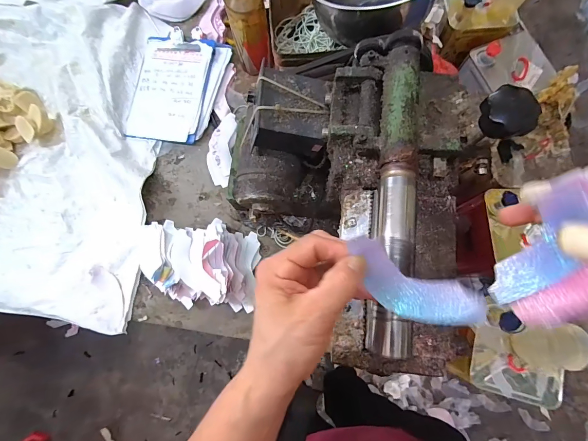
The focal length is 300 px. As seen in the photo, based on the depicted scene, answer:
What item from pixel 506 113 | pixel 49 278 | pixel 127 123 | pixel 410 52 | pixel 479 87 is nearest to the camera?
pixel 506 113

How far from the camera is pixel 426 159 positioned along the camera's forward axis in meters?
0.323

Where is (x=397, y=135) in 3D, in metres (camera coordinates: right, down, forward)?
(0.102, -0.084, 0.296)

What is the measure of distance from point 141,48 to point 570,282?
0.771 m

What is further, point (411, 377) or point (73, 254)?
point (411, 377)

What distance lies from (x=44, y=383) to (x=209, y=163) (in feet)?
4.148

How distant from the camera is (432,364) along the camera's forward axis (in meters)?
0.288

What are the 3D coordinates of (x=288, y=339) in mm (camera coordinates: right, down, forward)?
(-3, 76, 193)

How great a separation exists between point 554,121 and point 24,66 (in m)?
1.385

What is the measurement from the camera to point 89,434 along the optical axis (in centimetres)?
112.1

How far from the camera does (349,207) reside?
333 millimetres

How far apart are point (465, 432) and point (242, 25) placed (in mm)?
1402

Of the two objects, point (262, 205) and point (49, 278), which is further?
point (49, 278)

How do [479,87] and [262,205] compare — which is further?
[479,87]

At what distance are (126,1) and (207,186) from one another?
46.7 cm

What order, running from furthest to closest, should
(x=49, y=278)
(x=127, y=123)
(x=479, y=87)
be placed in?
(x=479, y=87)
(x=127, y=123)
(x=49, y=278)

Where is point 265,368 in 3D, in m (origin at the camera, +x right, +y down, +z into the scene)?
(-0.018, 0.096, 0.196)

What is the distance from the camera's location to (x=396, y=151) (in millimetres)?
292

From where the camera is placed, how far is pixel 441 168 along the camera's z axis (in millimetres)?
313

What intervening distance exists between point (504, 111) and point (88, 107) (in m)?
0.694

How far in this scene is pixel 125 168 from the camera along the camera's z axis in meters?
0.536

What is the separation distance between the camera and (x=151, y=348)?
1140mm

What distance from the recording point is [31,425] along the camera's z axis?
116.8cm
